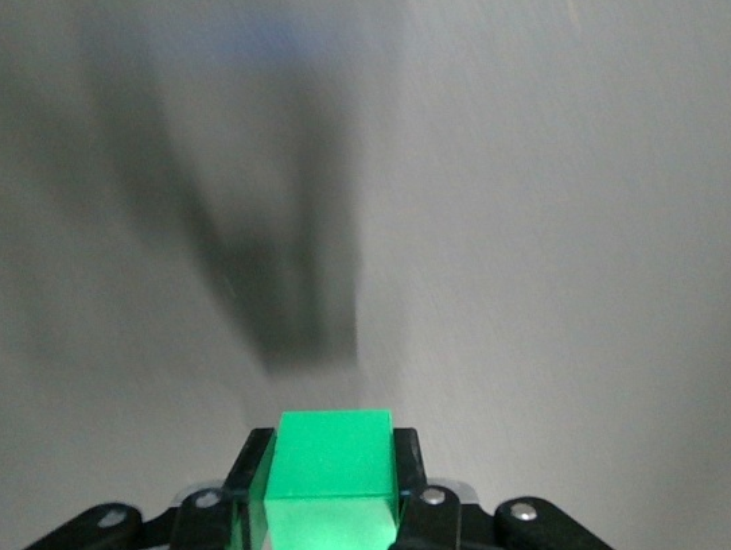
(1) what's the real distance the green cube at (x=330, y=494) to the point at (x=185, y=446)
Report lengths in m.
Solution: About 0.096 metres.
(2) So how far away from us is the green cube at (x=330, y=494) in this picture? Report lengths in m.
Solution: About 0.130 metres.
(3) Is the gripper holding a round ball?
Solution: No, it's a block with flat faces.
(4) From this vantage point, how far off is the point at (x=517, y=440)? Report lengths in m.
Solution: About 0.221 metres.
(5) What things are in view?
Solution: A green block, black gripper fingers with silver screws, and a grey surface with a shadow on it.
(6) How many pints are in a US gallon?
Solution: There are 8 US pints in a US gallon.
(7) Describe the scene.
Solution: A black gripper holds a bright green block at the bottom of the view. Behind it is a plain grey surface with a slight metallic sheen. A dark, blurry shadow falls across the upper left, with a faint bluish patch near the top.
